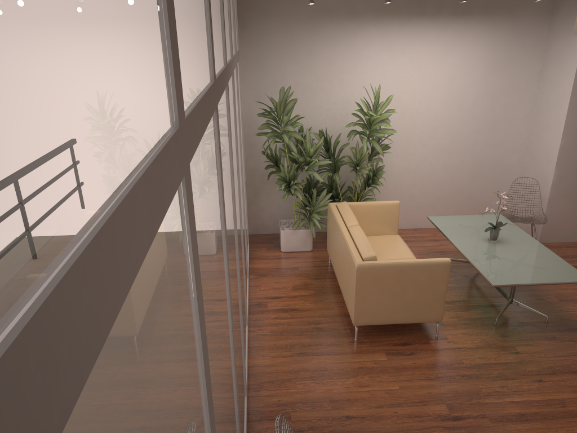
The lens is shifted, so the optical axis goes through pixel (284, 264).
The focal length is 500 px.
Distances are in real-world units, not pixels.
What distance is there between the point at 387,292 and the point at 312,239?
225cm

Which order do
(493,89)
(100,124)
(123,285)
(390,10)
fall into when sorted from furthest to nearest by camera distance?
(493,89) > (390,10) > (123,285) > (100,124)

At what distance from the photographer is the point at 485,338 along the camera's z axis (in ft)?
15.5

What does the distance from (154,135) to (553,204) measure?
6.93 m

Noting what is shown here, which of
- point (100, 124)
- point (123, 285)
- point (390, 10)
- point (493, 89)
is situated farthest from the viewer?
point (493, 89)

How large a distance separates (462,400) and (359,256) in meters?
1.47

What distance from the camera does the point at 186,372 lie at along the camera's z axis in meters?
1.00

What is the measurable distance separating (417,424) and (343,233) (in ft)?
6.77

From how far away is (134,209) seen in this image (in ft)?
1.99

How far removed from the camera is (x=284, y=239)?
21.5ft

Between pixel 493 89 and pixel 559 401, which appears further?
pixel 493 89

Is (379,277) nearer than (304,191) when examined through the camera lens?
Yes

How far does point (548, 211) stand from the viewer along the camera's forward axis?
21.7ft

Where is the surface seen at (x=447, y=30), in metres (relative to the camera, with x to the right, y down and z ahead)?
(2.04, -2.94, 6.25)

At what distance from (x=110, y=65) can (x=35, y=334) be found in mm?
350

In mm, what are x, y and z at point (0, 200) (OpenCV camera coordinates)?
(-175, -40, 305)

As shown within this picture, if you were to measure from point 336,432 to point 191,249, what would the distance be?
289cm

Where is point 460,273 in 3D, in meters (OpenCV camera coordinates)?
(2.11, 0.10, 5.99)

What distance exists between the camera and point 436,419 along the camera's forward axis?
375cm

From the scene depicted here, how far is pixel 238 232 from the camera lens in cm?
372

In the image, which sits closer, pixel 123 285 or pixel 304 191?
pixel 123 285

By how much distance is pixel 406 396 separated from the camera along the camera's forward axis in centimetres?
399

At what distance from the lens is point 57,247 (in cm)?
39
